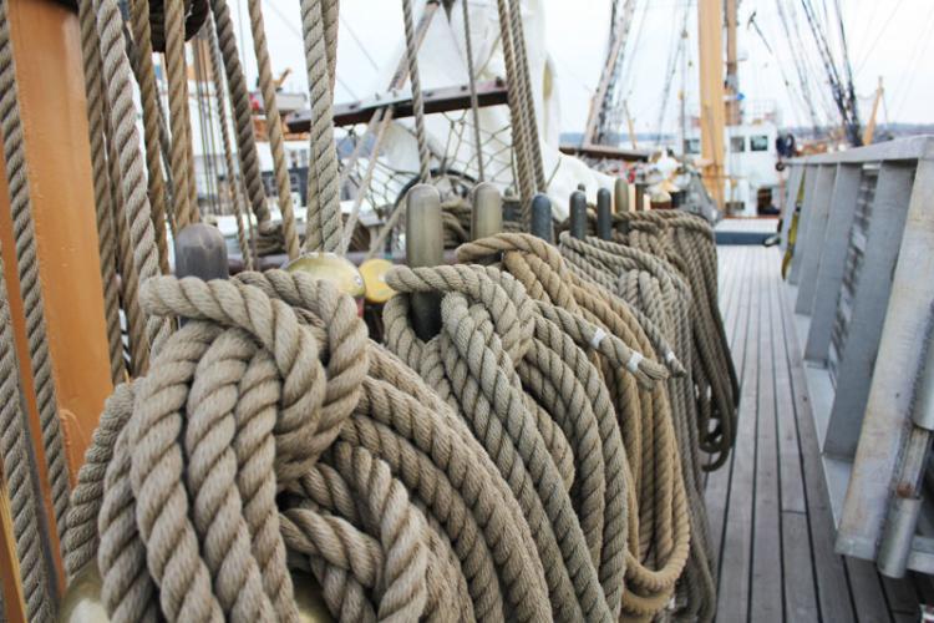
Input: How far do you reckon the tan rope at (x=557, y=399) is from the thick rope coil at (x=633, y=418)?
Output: 0.28 m
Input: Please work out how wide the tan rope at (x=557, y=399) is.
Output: 0.23 m
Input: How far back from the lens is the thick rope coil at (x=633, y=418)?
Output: 1.68 m
